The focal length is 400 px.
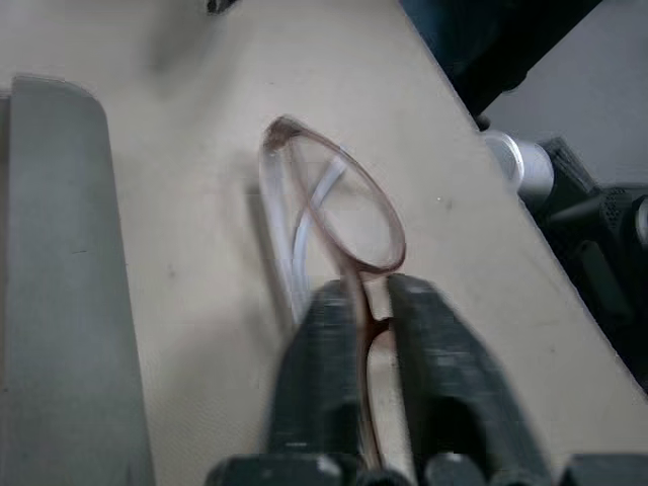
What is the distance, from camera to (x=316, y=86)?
17.2cm

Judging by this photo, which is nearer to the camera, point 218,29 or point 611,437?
point 611,437

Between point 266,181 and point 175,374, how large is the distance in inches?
2.76

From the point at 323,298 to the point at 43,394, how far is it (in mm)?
64

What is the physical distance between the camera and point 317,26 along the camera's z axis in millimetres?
189

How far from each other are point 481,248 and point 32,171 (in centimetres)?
14.6

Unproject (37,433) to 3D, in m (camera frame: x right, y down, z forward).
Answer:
(-0.059, 0.038, 0.082)

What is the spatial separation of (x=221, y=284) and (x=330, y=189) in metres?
0.05

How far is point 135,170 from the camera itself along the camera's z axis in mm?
137

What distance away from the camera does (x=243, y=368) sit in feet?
0.38

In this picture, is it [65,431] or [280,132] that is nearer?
[65,431]

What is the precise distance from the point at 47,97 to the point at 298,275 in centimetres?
9.3

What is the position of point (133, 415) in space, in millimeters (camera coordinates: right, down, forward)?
(-46, 40, 95)

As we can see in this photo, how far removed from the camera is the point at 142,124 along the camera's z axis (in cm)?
14.6

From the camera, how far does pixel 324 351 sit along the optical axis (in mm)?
70

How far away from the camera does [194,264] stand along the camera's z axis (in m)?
0.13

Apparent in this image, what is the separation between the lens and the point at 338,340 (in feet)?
0.24

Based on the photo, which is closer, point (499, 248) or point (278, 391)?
point (278, 391)

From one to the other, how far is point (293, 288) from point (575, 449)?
0.10 meters

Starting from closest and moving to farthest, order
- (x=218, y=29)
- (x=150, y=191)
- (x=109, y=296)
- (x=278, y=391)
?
(x=278, y=391) → (x=109, y=296) → (x=150, y=191) → (x=218, y=29)

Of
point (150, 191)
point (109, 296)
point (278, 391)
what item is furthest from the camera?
point (150, 191)

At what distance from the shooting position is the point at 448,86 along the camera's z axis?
18.7 centimetres

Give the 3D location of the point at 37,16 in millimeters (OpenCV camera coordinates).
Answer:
(-115, -93, 157)
